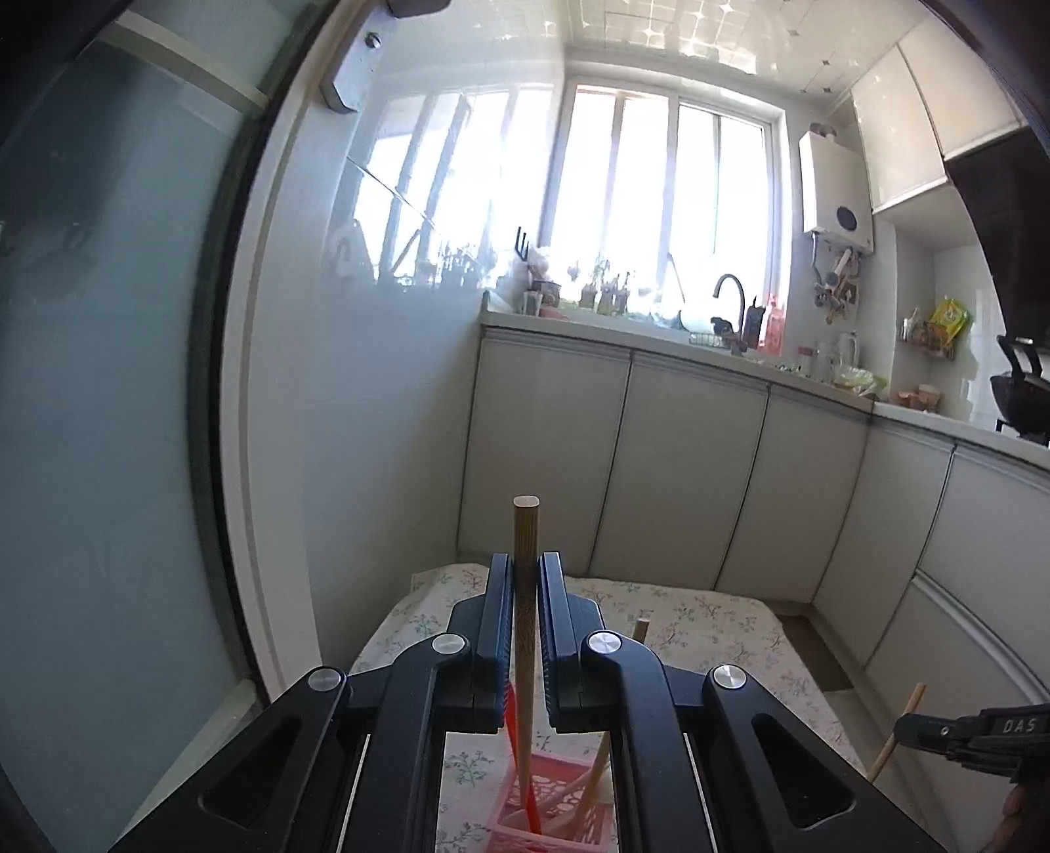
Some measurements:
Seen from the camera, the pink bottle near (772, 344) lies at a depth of 144cm.
